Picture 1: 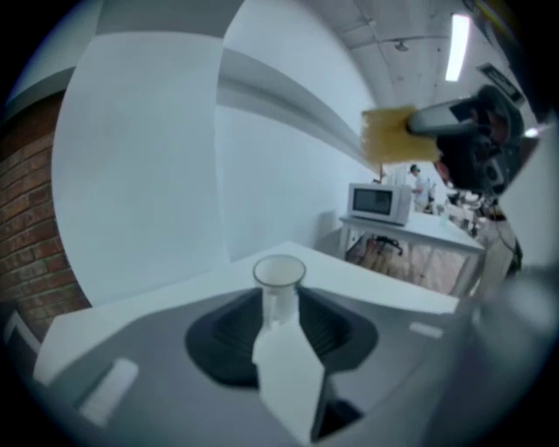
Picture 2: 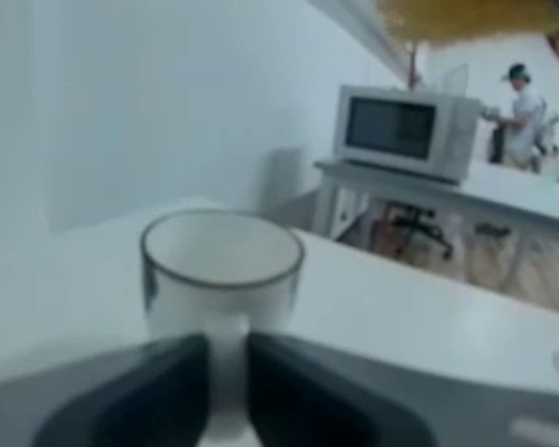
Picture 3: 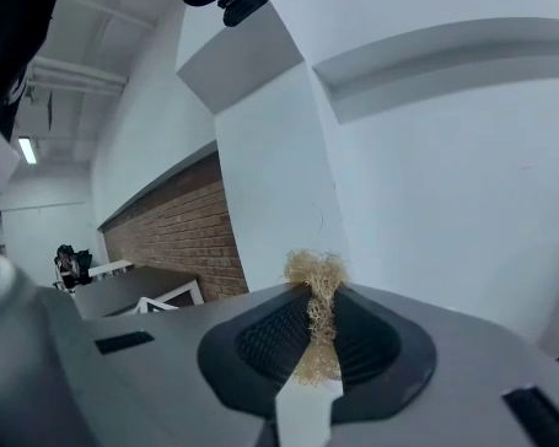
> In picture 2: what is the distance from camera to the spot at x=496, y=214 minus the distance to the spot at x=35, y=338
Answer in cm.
59.0
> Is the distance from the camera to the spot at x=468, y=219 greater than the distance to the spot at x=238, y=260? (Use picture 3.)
no
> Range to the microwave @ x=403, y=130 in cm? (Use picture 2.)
87.9
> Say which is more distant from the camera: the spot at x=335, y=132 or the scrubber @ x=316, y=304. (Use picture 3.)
spot at x=335, y=132
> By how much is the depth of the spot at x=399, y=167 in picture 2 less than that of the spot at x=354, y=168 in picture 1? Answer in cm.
51.9
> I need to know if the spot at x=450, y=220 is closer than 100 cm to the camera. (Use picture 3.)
yes
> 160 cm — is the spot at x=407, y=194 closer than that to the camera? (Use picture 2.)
yes
